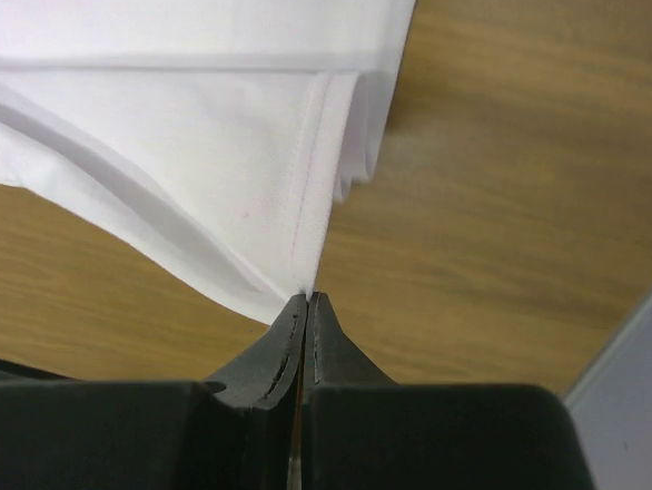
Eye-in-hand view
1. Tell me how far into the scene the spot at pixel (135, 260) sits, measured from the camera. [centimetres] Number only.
27.5
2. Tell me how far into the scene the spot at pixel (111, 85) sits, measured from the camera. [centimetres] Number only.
21.1
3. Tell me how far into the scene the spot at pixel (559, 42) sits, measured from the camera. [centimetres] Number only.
17.3
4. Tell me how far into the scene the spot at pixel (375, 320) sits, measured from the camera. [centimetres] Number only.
27.1
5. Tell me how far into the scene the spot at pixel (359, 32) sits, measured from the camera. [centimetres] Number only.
18.2
